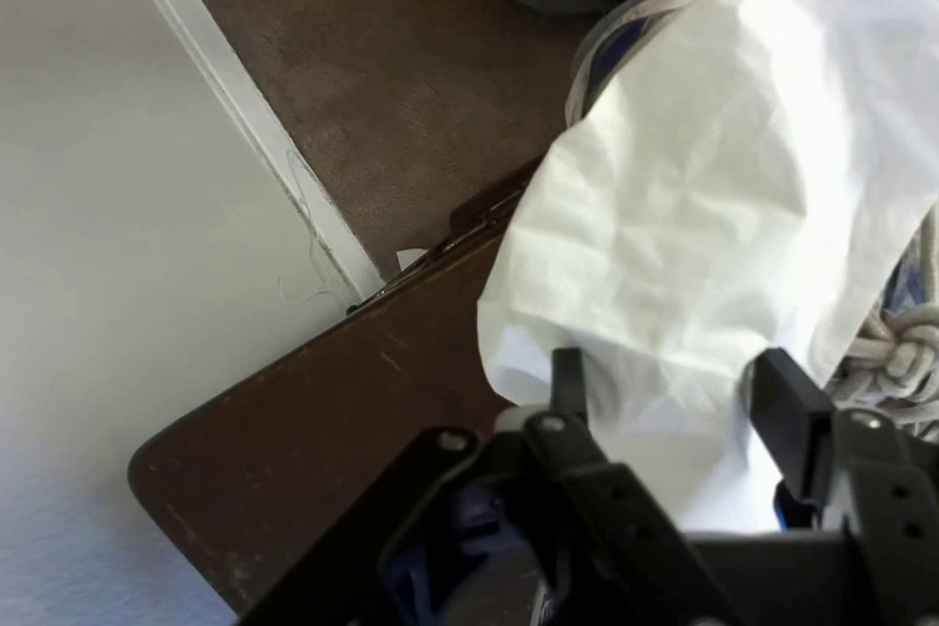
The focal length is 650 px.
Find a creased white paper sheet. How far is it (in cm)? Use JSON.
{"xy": [741, 182], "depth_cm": 15.7}
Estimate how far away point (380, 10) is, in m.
1.035
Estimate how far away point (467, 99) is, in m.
1.057
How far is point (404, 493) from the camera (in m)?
0.103
